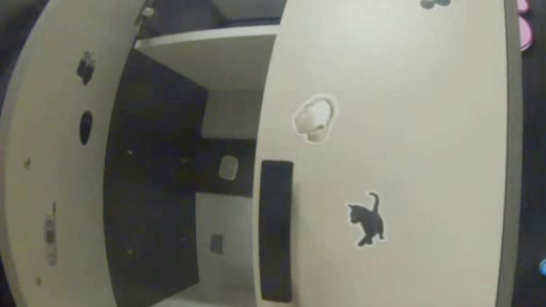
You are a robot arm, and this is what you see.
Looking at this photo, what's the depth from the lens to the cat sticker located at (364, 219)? 29.9 centimetres.
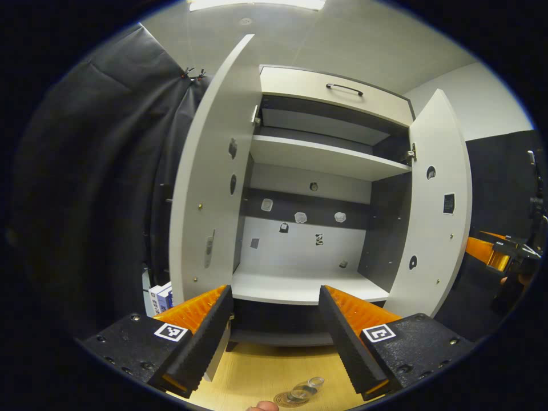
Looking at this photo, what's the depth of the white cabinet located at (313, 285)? 48.9 centimetres.
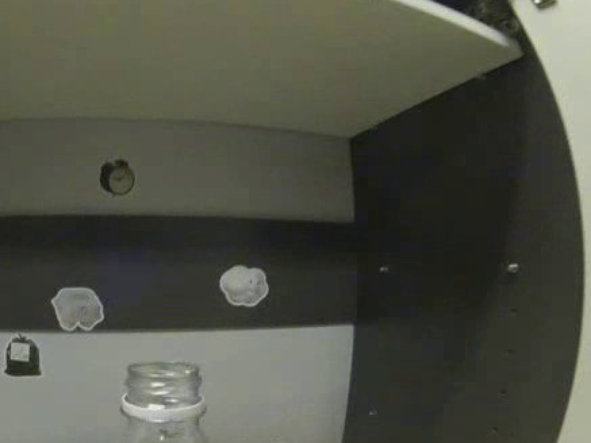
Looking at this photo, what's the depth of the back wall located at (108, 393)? 30.7 centimetres.
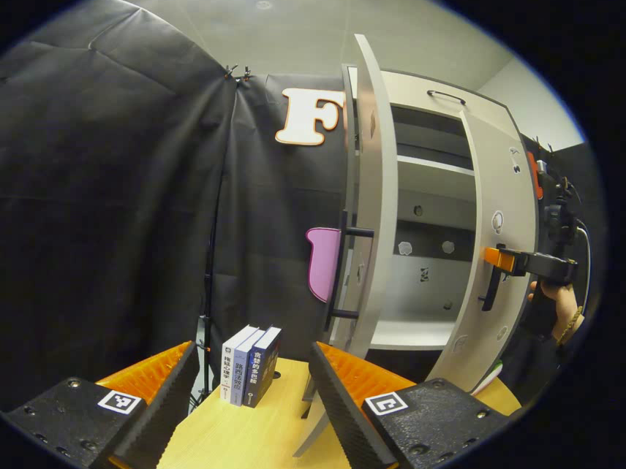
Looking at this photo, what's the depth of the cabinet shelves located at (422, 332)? 50.3 centimetres.
